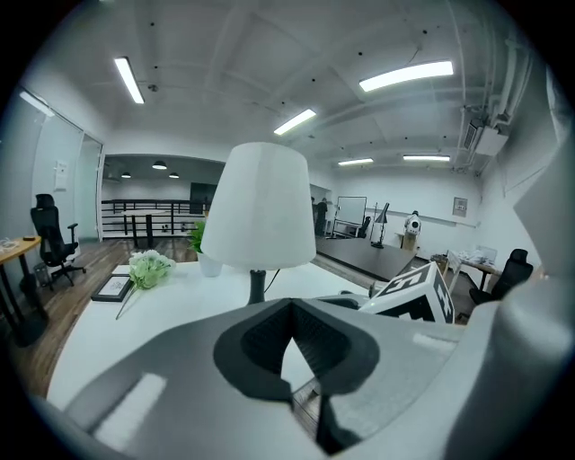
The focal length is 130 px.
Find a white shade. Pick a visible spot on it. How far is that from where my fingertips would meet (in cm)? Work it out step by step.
Where the fingertips would meet: at (298, 293), depth ≈ 11.0 cm
White shade: at (260, 221), depth ≈ 16.2 cm
Forward = object depth - fingertip depth = 16.2 - 11.0 = 5.2 cm
Right of the fingertips ≈ -4.2 cm
Down from the fingertips ≈ -6.5 cm
Distance = sqrt(forward^2 + right^2 + down^2) = sqrt(5.2^2 + (-4.2)^2 + (-6.5)^2) = 9.3 cm
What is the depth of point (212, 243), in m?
0.167
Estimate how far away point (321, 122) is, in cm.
281.9
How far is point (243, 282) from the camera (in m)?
0.449
